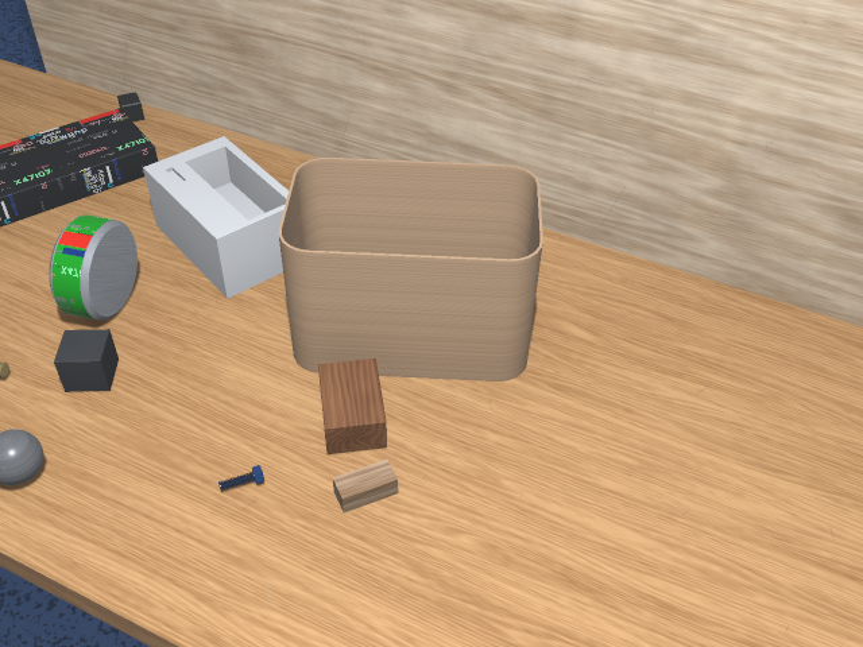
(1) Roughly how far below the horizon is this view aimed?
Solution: 44 degrees
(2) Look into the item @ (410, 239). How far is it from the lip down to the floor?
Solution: 125mm
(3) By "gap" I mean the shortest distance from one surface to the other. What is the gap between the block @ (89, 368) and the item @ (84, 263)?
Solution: 22mm
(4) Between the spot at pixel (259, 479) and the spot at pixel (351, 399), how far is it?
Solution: 88mm
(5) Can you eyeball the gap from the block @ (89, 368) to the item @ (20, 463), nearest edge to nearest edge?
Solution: 60mm
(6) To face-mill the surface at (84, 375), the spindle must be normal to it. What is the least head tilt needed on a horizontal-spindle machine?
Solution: 0 degrees
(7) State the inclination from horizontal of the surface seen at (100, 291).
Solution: 90 degrees
